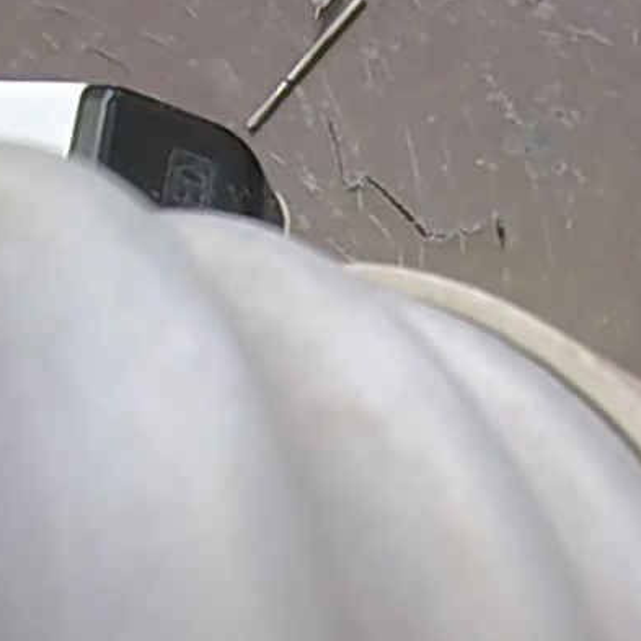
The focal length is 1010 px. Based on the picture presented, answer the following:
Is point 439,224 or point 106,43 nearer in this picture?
point 439,224

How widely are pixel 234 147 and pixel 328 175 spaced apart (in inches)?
2.21

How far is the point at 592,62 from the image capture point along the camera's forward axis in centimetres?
22.6

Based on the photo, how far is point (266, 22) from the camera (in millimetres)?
239

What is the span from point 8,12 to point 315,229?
0.097 m

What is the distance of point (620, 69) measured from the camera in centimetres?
22.5

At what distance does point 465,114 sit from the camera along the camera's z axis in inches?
8.88

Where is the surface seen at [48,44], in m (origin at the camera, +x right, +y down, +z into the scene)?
(-0.065, -0.067, 0.242)

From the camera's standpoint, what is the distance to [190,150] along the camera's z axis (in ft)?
0.532

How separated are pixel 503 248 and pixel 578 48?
0.055 meters

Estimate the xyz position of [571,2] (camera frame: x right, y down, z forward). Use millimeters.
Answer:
(60, -76, 232)

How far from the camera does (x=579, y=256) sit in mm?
212

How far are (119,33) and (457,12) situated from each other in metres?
0.082

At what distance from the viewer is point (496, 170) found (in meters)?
0.220

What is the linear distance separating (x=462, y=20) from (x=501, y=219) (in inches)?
2.10

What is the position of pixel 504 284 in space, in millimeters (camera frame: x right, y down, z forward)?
(39, -8, 211)

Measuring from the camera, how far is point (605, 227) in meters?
0.213

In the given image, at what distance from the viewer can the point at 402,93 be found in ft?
0.750

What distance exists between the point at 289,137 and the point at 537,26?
6.5 centimetres
